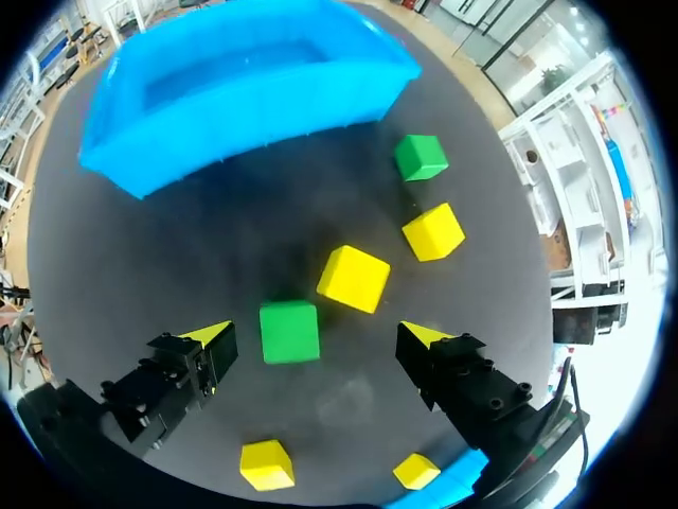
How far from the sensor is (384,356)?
0.14m

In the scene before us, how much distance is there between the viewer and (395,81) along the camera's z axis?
117 mm

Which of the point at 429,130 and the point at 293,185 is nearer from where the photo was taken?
the point at 293,185

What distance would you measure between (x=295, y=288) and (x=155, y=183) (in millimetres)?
123

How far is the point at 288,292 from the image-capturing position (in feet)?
0.44

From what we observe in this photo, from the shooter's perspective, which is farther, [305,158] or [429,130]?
[429,130]

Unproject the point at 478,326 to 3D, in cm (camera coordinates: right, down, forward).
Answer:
(13.3, 6.8, 15.3)

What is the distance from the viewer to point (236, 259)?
0.433 feet

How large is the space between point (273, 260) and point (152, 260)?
0.294ft

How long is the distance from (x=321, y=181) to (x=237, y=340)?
0.12m

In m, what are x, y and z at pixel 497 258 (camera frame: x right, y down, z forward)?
(0.164, 0.010, 0.168)

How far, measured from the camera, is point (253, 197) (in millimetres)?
140

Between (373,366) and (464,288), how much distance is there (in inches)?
3.78

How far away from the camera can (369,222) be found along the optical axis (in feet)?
0.49

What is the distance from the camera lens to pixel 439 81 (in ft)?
0.67

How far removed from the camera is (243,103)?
0.10m

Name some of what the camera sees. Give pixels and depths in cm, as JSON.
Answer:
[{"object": "dark table", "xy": [213, 244], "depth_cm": 13.1}, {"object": "green cube", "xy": [288, 332], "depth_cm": 10.3}]

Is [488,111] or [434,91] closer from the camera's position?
[434,91]
